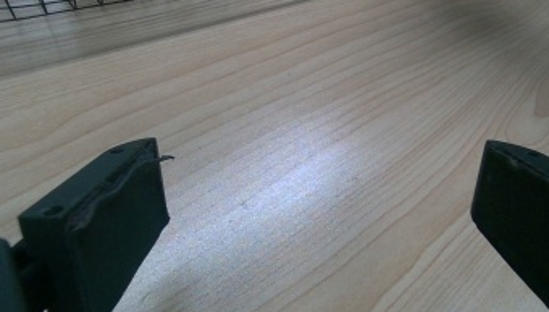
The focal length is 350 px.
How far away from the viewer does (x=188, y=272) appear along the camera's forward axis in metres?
0.133

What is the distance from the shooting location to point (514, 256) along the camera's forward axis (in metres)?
0.079

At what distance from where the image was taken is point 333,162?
0.564 feet

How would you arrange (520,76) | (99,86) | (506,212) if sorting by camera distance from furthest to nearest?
(520,76), (99,86), (506,212)

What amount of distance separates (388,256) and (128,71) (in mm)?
152

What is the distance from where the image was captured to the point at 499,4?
0.302 meters

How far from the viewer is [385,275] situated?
0.145 meters

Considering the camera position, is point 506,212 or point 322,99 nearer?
point 506,212

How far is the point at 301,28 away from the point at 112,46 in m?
0.110

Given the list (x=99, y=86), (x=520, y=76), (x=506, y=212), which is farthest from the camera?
(x=520, y=76)

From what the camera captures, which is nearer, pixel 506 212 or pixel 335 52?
pixel 506 212

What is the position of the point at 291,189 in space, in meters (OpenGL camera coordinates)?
(0.008, -0.015, -0.160)

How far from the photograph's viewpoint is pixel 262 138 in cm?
17.2

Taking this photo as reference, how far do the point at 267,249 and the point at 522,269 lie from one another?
90 millimetres

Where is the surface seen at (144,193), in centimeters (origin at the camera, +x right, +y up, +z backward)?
(-3.2, -0.9, -8.8)

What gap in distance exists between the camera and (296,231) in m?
0.149

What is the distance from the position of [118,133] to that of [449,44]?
0.227m

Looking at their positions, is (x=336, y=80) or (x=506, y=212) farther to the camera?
(x=336, y=80)

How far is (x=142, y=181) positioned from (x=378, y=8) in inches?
9.07

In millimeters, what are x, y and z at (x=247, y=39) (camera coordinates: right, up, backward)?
(-15, 68, -208)

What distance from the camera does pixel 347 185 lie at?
166 millimetres

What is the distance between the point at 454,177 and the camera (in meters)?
0.181

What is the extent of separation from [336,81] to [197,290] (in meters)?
0.135
